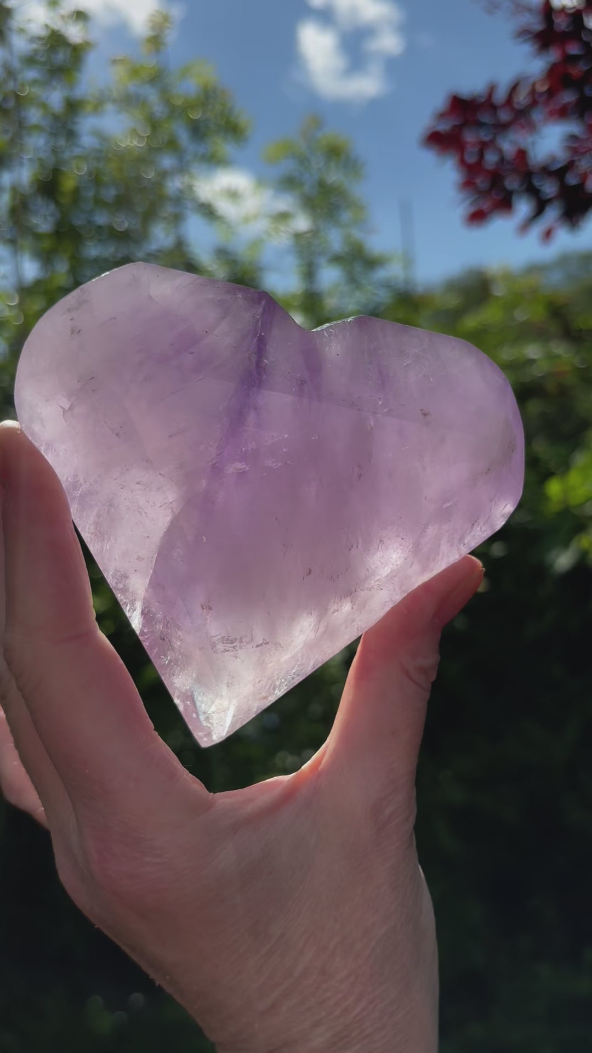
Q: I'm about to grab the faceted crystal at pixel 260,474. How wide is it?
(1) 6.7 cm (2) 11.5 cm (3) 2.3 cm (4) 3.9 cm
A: (2)
